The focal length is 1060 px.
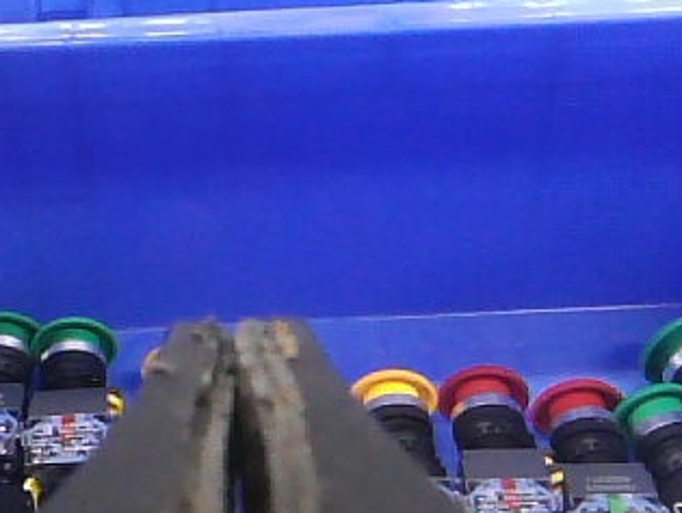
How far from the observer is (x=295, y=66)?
431 millimetres

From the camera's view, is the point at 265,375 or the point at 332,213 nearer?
the point at 265,375

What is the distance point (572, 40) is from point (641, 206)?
9.5cm

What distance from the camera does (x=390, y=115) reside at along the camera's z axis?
452 millimetres

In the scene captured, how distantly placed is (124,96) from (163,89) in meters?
0.016

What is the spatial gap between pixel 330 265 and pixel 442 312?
0.206ft

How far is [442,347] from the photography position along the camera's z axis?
0.509 m

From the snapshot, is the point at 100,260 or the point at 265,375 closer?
the point at 265,375

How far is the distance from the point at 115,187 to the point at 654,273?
0.255 metres

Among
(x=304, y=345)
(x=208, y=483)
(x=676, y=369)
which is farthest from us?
(x=676, y=369)

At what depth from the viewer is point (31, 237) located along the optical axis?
46.4 centimetres

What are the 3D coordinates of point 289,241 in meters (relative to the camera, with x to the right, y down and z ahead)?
(-0.024, -0.007, 0.485)

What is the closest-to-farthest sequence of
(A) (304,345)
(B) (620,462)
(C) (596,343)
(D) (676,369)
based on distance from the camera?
1. (A) (304,345)
2. (B) (620,462)
3. (D) (676,369)
4. (C) (596,343)

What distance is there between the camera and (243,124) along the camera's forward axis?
0.445m

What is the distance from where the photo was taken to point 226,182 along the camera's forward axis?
46.1 centimetres

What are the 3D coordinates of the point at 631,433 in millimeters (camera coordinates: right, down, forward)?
(113, 69, 446)

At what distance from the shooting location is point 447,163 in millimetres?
470

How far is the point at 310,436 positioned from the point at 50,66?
35.8 centimetres

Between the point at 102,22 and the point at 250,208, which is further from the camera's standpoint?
the point at 250,208

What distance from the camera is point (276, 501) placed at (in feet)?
0.278

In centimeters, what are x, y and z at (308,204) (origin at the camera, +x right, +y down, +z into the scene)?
(-1.4, -2.3, 47.4)

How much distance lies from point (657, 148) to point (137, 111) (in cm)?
22.6

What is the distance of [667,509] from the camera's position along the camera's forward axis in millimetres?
414
